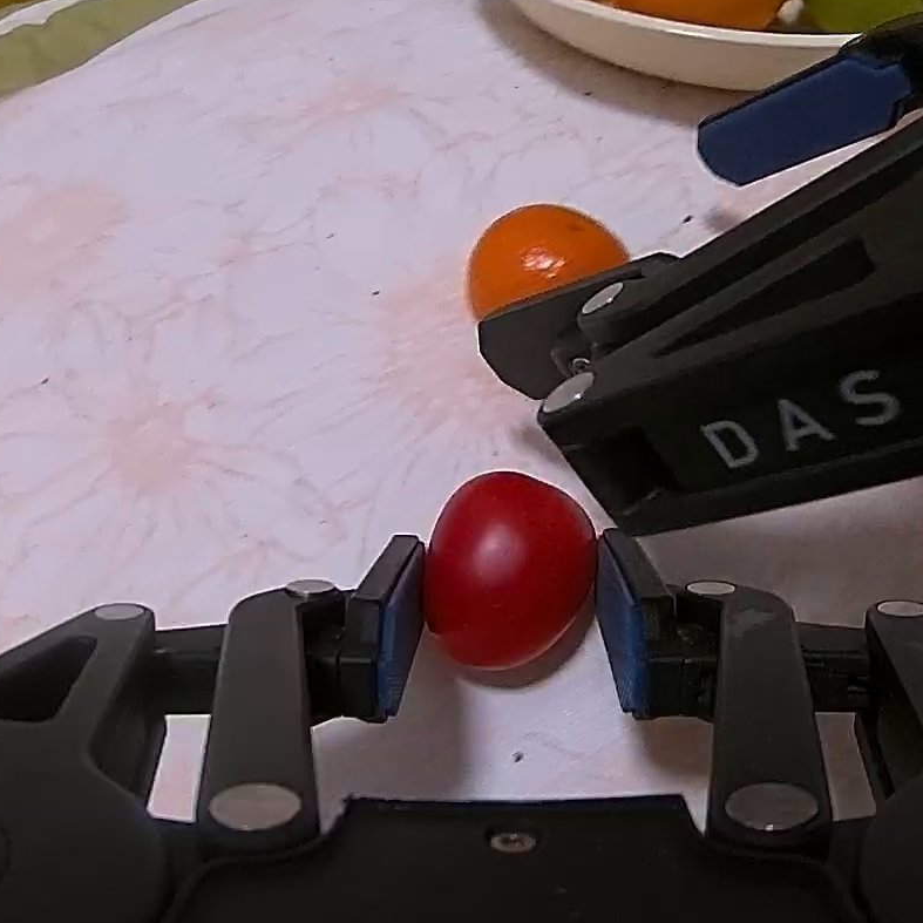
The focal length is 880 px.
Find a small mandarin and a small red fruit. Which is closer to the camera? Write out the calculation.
Small mandarin: at (543, 258), depth ≈ 18.0 cm
Small red fruit: at (510, 585), depth ≈ 13.7 cm
Compare the depths: 13.7 < 18.0
Closer: small red fruit
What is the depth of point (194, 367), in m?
0.209
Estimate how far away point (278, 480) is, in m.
0.188
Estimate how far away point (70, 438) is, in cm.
19.8
